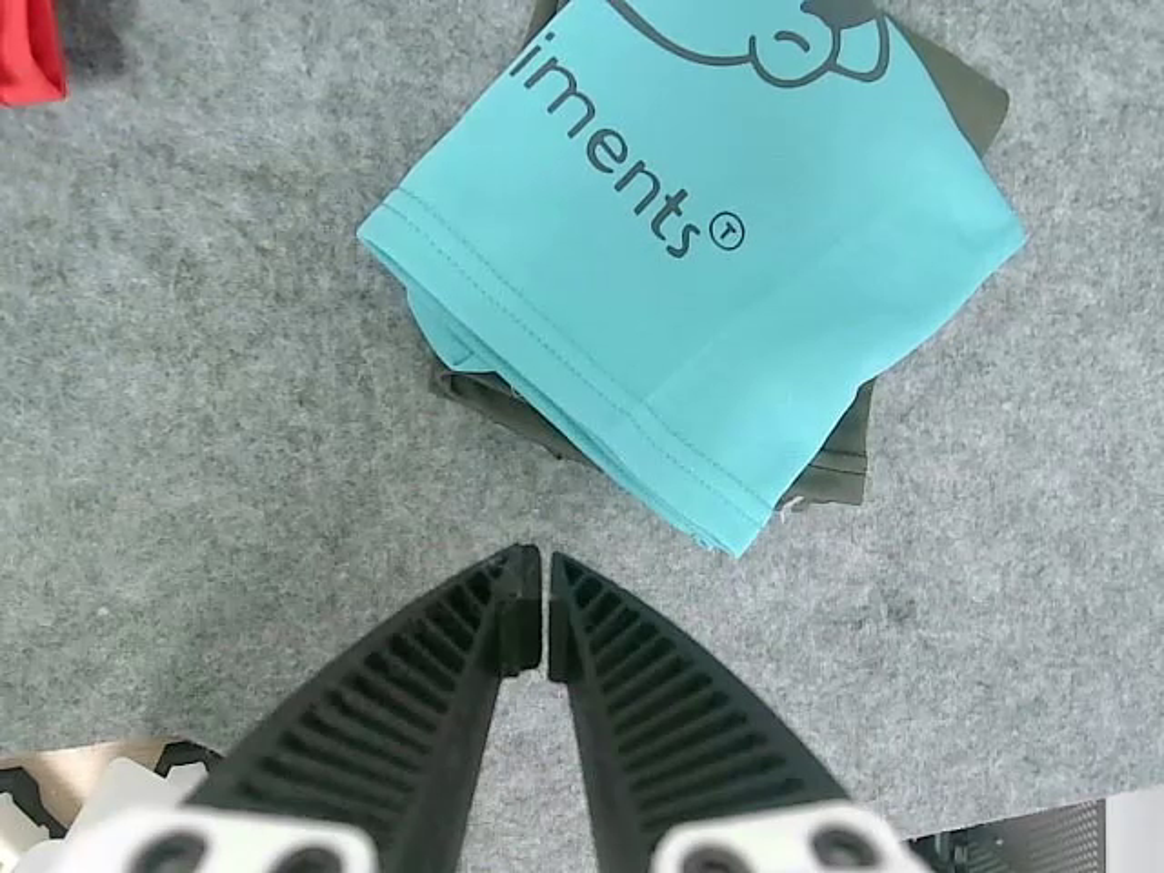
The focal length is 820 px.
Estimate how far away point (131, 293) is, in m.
0.24
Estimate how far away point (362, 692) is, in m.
0.10
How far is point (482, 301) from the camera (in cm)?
22.3
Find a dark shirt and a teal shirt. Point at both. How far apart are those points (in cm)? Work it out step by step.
Dark shirt: at (479, 386), depth ≈ 24.2 cm
Teal shirt: at (728, 273), depth ≈ 24.7 cm
Gap in the image plane ≈ 8.2 cm
Depth gap = 24.7 − 24.2 = 0.5 cm
Distance = √(gap in the image plane² + depth gap²) = √(8.2² + 0.5²) = 8.2 cm
